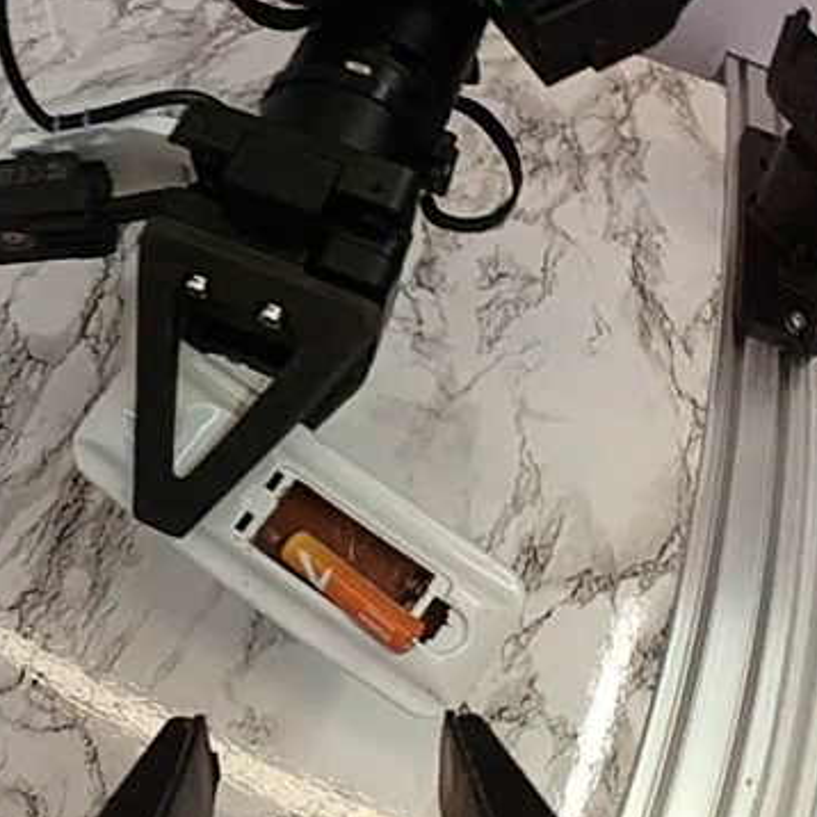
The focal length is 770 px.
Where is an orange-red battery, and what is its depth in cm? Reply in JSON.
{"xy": [311, 557], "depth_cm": 19.7}
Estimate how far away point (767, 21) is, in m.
0.523
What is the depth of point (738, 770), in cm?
25.1
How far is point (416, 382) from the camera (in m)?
0.364
